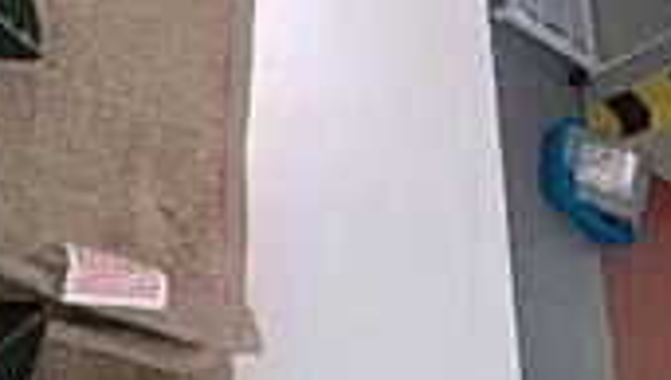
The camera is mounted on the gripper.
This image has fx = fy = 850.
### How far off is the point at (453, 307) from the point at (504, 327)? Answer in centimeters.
approximately 3.3 centimeters

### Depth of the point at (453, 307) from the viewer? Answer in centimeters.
approximately 34.1 centimeters

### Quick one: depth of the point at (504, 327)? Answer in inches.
approximately 14.2 inches

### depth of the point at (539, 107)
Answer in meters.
approximately 2.082 meters

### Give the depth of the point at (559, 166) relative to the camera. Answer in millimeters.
approximately 1974 millimeters

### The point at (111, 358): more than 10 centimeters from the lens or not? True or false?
true

